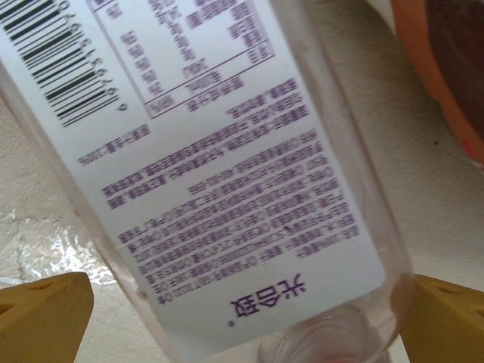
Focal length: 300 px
Q1. Say the depth of the white printed label @ column 174, row 106.
Options: 2.9 centimetres | 6.0 centimetres | 25.7 centimetres | 12.4 centimetres
A1. 6.0 centimetres

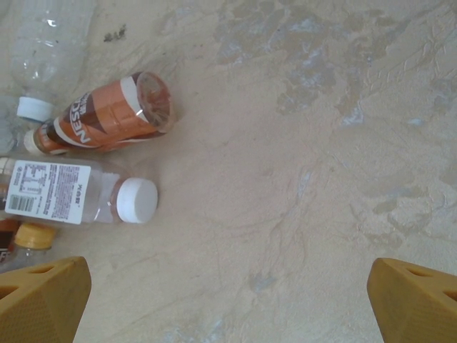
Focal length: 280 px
Q2. Say the depth of the white-capped bottle @ column 51, row 191.
Options: 6.3 centimetres | 16.3 centimetres | 26.1 centimetres | 10.2 centimetres
A2. 26.1 centimetres

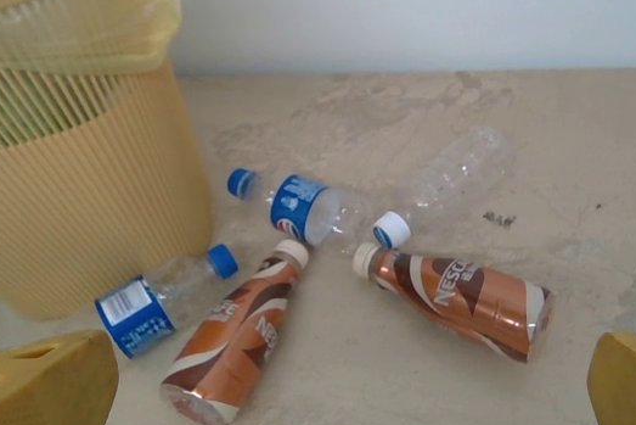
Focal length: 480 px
Q3. Say the depth of the white cap @ column 390, row 228.
Options: 71.6 centimetres | 42.5 centimetres | 25.2 centimetres
A3. 42.5 centimetres

